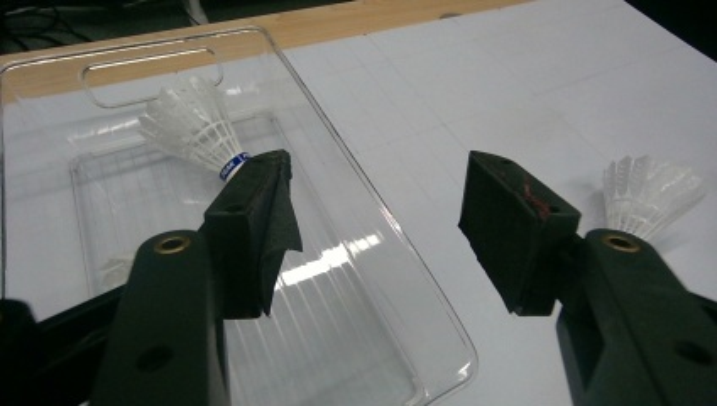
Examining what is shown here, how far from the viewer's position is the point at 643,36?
477 mm

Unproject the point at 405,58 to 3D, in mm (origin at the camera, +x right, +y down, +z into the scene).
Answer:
(48, -153, 386)

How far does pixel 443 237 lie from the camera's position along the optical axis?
0.27 m

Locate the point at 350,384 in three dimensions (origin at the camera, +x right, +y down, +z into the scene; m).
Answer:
(-0.005, 0.101, 0.203)

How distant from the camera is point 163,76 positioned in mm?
325

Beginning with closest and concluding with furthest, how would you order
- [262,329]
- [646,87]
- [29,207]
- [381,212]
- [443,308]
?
[443,308]
[381,212]
[262,329]
[29,207]
[646,87]

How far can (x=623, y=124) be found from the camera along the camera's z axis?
370 mm

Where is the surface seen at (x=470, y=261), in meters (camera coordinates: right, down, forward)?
(0.079, 0.041, 0.258)

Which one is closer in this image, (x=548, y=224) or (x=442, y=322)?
(x=548, y=224)

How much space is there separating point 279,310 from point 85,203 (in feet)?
0.50

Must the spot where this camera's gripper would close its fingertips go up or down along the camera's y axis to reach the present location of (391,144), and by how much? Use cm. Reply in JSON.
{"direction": "up", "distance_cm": 4.5}

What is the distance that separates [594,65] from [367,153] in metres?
0.32

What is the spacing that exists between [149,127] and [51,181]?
88mm

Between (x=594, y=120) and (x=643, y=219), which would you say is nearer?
(x=643, y=219)

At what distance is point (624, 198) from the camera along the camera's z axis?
0.869ft

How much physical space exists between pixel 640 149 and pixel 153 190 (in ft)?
1.41

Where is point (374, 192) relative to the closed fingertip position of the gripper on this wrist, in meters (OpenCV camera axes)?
(0.003, -0.001, 0.077)

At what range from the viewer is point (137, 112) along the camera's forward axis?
11.74 inches

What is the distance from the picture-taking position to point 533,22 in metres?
0.46

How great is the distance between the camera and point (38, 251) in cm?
22.4

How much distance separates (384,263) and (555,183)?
172 millimetres

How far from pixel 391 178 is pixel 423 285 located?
5.42 inches

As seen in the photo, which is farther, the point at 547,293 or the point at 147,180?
the point at 147,180

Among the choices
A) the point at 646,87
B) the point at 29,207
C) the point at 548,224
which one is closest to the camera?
the point at 548,224

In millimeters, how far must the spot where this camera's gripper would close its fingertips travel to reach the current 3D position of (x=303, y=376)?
143

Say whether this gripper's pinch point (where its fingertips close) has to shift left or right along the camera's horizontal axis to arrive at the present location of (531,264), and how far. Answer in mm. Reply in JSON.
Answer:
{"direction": "right", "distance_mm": 34}

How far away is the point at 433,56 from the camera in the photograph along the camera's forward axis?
0.39m
